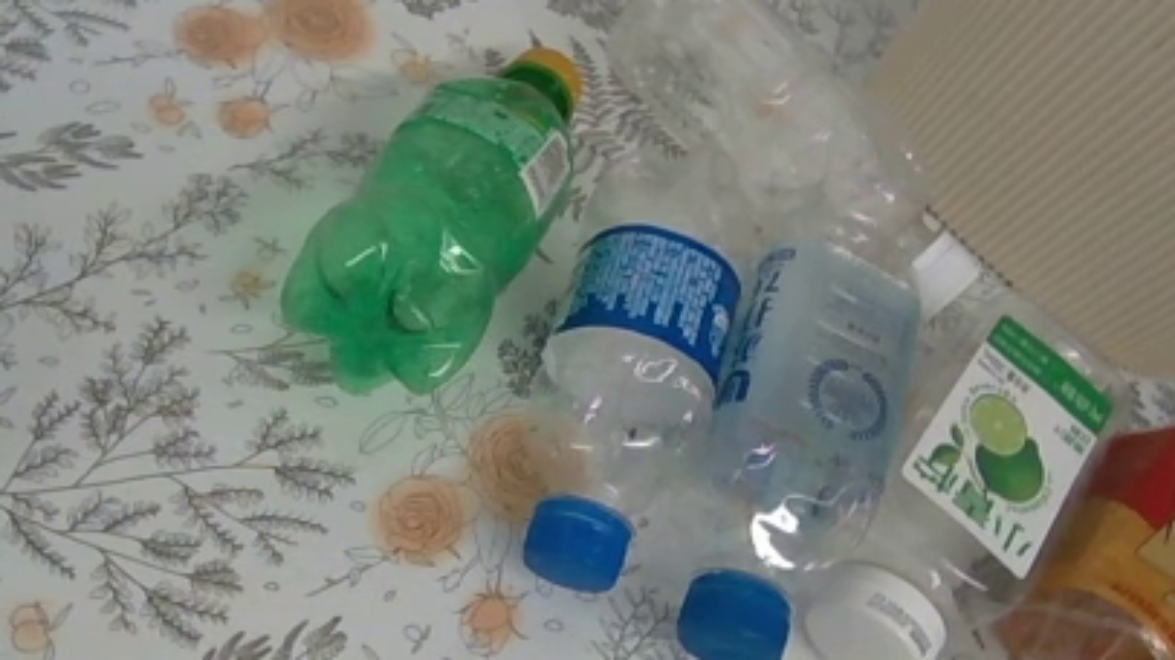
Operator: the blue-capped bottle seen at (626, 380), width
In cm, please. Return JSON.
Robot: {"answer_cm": 5.5}
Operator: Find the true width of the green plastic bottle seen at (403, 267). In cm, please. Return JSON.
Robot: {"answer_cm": 5.6}
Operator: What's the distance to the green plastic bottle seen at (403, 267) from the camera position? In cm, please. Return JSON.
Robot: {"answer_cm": 32.6}
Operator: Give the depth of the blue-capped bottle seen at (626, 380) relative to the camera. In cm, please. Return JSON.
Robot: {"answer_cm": 35.0}
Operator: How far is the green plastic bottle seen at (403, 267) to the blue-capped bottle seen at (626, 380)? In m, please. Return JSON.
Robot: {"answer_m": 0.079}
